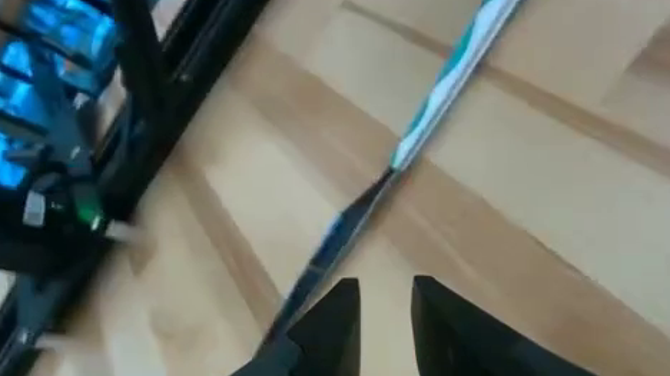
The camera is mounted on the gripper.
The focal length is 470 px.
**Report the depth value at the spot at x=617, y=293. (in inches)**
5.1 in.

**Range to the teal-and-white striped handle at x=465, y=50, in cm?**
19.3 cm.

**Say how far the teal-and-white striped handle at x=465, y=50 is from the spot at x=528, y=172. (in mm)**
62 mm.

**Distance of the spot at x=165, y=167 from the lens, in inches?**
14.1 in.

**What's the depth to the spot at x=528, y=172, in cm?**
16.1 cm.

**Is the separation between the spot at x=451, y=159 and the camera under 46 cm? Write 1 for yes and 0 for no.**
1

